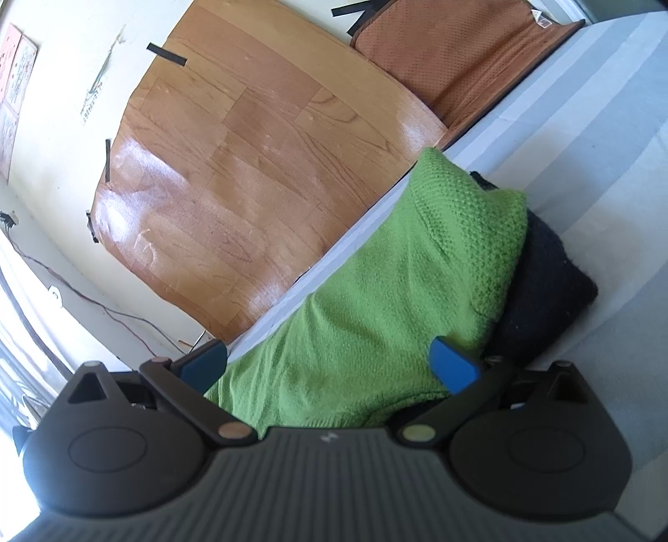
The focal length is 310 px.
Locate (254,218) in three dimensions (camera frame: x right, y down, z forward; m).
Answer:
(-0.153, -0.105, 0.646)

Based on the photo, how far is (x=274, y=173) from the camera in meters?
0.593

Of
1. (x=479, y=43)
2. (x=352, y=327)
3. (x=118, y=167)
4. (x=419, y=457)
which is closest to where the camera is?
(x=419, y=457)

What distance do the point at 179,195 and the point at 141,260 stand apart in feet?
0.801

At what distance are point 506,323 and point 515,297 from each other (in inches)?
0.46

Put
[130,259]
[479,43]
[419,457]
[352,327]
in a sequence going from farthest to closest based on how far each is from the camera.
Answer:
1. [130,259]
2. [479,43]
3. [352,327]
4. [419,457]

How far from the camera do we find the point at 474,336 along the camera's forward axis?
0.120 meters

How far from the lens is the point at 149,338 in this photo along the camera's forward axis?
87.0 centimetres

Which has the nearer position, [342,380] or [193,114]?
[342,380]

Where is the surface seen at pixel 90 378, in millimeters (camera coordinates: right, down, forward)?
(-68, 32, 67)

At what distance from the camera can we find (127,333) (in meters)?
0.826

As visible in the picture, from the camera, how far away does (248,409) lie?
268 millimetres

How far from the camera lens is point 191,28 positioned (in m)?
0.453

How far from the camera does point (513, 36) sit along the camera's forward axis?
36.7cm

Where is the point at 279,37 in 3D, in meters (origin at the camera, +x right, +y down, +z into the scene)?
(-0.086, -0.424, 0.456)

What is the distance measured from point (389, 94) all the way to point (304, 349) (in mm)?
450

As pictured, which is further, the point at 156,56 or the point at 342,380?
the point at 156,56

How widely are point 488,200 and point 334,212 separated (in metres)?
0.481

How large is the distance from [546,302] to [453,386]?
49mm

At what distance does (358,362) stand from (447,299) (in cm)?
6.9

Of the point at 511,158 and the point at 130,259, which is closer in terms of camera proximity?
the point at 511,158

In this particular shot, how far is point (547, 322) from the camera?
9.8cm

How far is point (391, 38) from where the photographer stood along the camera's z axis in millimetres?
424
